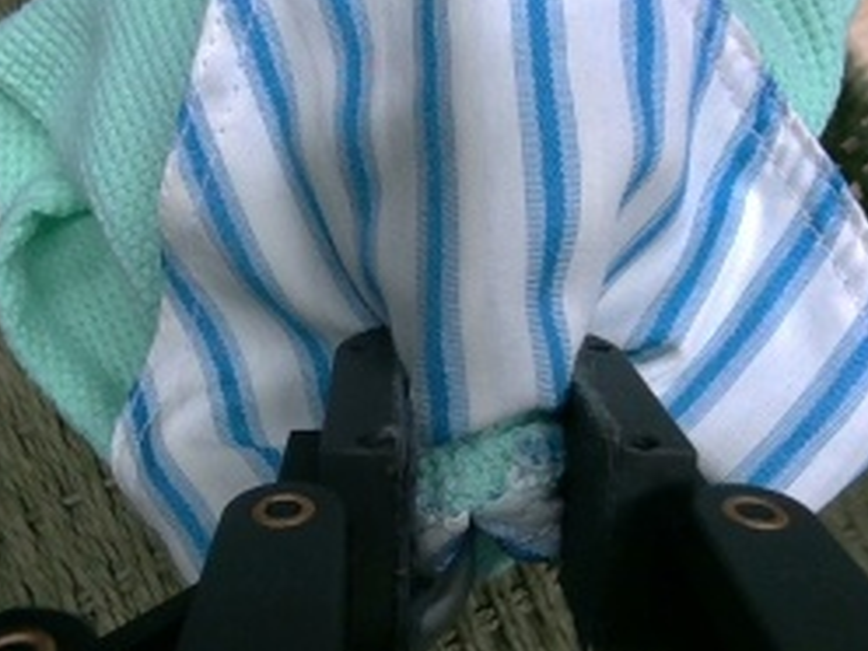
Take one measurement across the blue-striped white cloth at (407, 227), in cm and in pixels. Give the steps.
True size ≈ 8.9 cm
Edge pixels: (165, 255), (843, 179)
Size in pixels = sqrt((843 - 165)^2 + (255 - 179)^2) = 682 px
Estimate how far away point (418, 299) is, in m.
0.086
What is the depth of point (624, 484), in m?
0.074
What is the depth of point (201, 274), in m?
0.098
